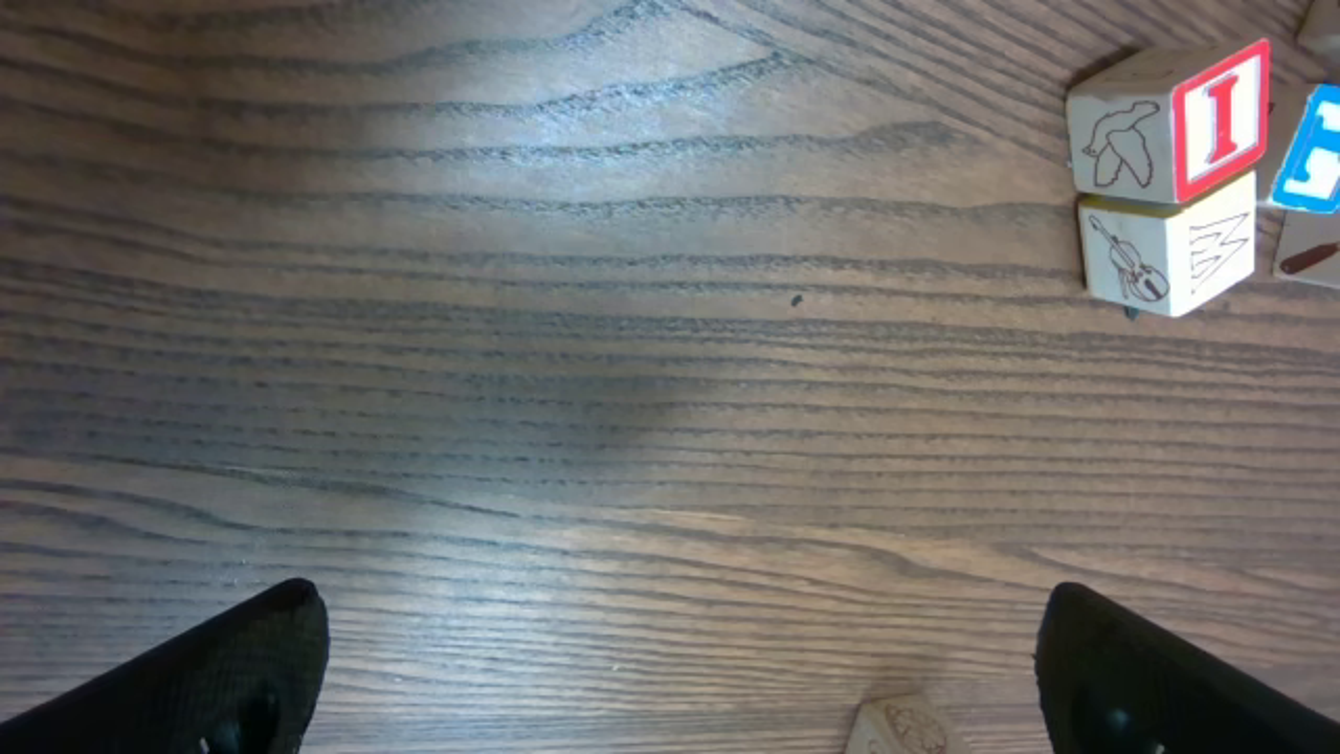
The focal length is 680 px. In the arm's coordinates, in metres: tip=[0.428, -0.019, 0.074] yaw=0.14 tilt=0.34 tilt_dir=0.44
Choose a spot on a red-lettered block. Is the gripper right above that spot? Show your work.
Red-lettered block: pixel (1165, 116)
Where the gripper would land: (562, 400)
Error right in the picture ≈ 0.141 m
Error up in the picture ≈ 0.069 m
Picture right, in the arm's axes = (cos(yaw), sin(yaw)) = (cos(0.14), sin(0.14)) = (0.990, 0.140)
Picture up, in the arm's axes = (-sin(yaw), cos(yaw)) = (-0.140, 0.990)
Move = error right * picture right + error up * picture up = 0.141 * (0.990, 0.140) + 0.069 * (-0.140, 0.990) = (0.130, 0.088) m
Target = tip + move = (0.428, -0.019) + (0.130, 0.088) = (0.558, 0.069) m
Length of the move = sqrt(0.130^2 + 0.088^2) = 0.157 m
Lined up (within 0.02 m)? 0.157 >= 0.02, so no
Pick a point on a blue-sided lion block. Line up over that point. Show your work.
Blue-sided lion block: pixel (1301, 164)
Where the gripper would land: (562, 400)
Error right in the picture ≈ 0.192 m
Error up in the picture ≈ 0.059 m
Picture right, in the arm's axes = (cos(yaw), sin(yaw)) = (cos(0.14), sin(0.14)) = (0.990, 0.140)
Picture up, in the arm's axes = (-sin(yaw), cos(yaw)) = (-0.140, 0.990)
Move = error right * picture right + error up * picture up = 0.192 * (0.990, 0.140) + 0.059 * (-0.140, 0.990) = (0.182, 0.085) m
Target = tip + move = (0.428, -0.019) + (0.182, 0.085) = (0.610, 0.066) m
Length of the move = sqrt(0.182^2 + 0.085^2) = 0.201 m
Already lined up (within 0.02 m)? 0.201 >= 0.02, so no
